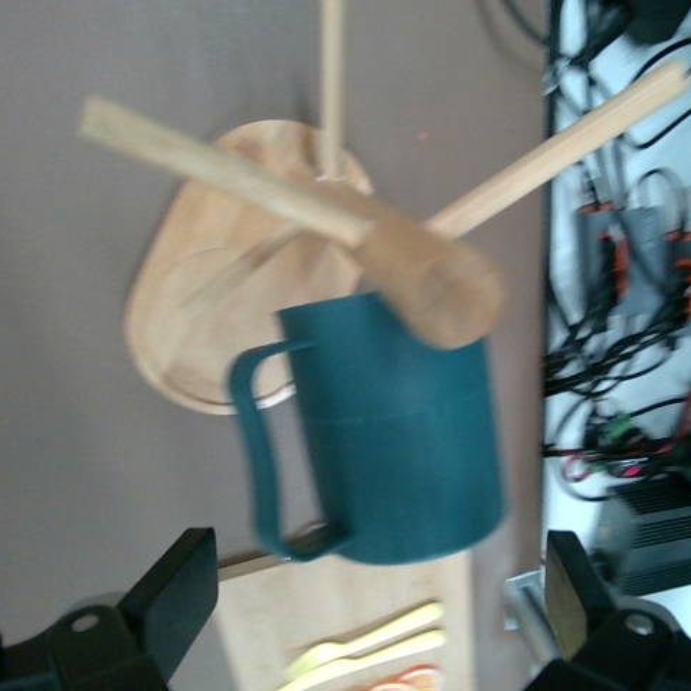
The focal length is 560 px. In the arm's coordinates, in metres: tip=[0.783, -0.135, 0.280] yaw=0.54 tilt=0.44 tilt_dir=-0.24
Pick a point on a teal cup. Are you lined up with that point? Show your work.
Teal cup: at (390, 432)
Where the gripper would land: (356, 499)
Gap right in the image ≈ 0.013 m
Gap up in the image ≈ 0.024 m
Image right, in the arm's axes = (cos(yaw), sin(yaw)) = (cos(0.54), sin(0.54)) = (0.858, 0.514)
Image up, in the arm's axes = (-sin(yaw), cos(yaw)) = (-0.514, 0.858)
Move = gap right · image right + gap up · image up = 0.013 · (0.858, 0.514) + 0.024 · (-0.514, 0.858) = (-0.001, 0.027) m
Goal = tip + move = (0.783, -0.135) + (-0.001, 0.027) = (0.782, -0.108) m
Length of the move = √((-0.001)² + 0.027²) = 0.027 m
Lined up (within 0.02 m)? 0.027 ≥ 0.02, so no
